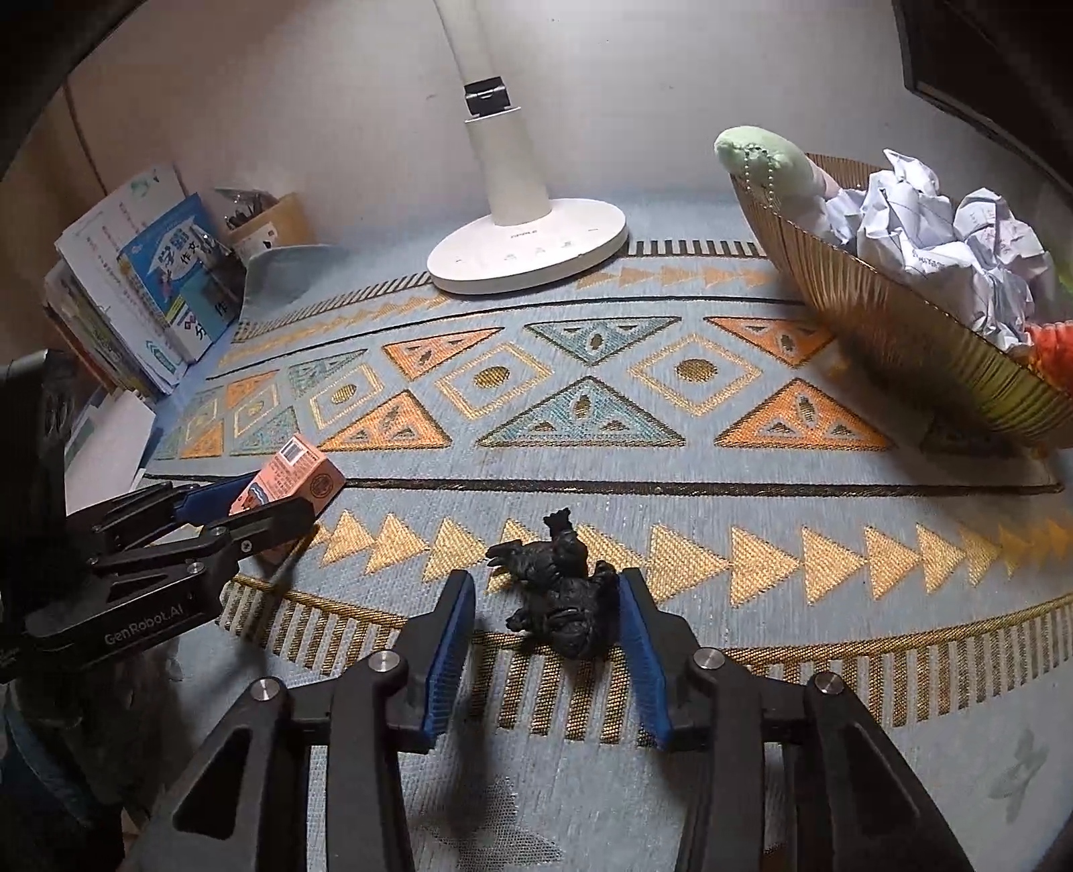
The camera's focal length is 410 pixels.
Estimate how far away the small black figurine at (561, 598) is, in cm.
12.6
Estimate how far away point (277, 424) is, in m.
0.234
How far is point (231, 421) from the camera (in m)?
0.260
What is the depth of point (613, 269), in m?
0.245
